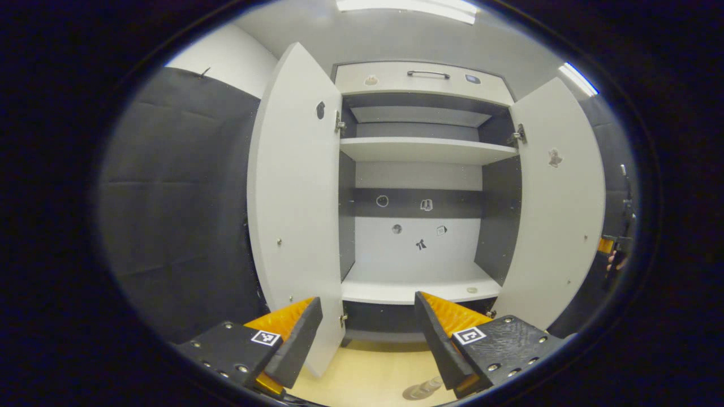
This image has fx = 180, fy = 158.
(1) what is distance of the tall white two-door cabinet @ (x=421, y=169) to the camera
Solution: Around 64.5cm.
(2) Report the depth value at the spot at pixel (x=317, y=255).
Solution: Around 32.8cm.
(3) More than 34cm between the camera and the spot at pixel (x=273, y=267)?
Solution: No.
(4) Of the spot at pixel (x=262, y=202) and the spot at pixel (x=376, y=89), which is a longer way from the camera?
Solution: The spot at pixel (x=376, y=89).
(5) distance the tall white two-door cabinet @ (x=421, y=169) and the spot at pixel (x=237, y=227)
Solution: Around 99.8cm.
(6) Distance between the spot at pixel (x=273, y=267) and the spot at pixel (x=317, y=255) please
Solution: Around 13.7cm.
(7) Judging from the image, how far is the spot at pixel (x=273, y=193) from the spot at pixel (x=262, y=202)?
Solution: Around 2.4cm.
